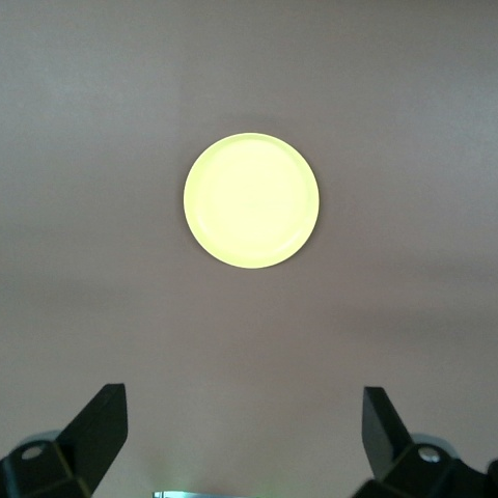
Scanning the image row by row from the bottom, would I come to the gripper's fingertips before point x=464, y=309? Yes.
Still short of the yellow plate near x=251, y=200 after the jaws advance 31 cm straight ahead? Yes.
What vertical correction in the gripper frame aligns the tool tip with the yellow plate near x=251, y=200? Up: 8.3 cm.
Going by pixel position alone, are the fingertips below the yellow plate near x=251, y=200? Yes.
